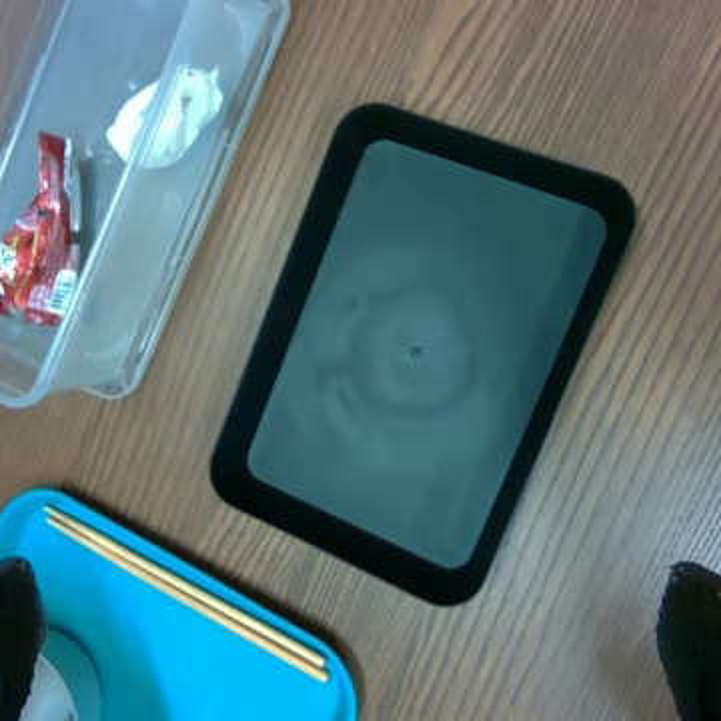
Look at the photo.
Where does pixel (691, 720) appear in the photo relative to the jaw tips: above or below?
below
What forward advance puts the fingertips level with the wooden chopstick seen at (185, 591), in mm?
280 mm
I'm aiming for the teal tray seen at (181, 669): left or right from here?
left
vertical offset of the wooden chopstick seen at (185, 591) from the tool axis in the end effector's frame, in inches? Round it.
down: 11 in
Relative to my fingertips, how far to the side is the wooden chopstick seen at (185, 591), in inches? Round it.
left: 5 in
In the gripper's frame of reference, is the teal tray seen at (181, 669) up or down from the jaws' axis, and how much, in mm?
down: 331 mm
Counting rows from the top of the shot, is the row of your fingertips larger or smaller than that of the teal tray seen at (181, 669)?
smaller
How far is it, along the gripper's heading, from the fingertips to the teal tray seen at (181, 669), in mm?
261 mm
